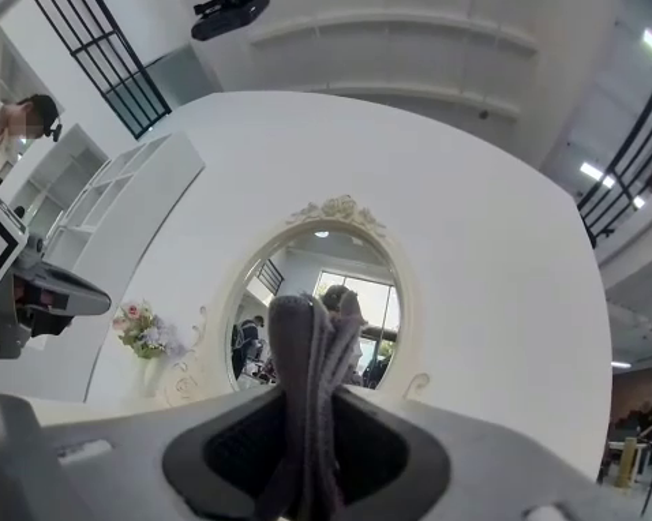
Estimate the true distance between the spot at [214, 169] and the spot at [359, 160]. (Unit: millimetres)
763 millimetres
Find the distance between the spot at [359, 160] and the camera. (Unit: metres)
0.823 metres
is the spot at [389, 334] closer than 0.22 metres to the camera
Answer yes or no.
No
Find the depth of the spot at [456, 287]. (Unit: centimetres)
48.9 centimetres
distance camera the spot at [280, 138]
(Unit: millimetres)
1039 millimetres
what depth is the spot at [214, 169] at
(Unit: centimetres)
99.6 centimetres
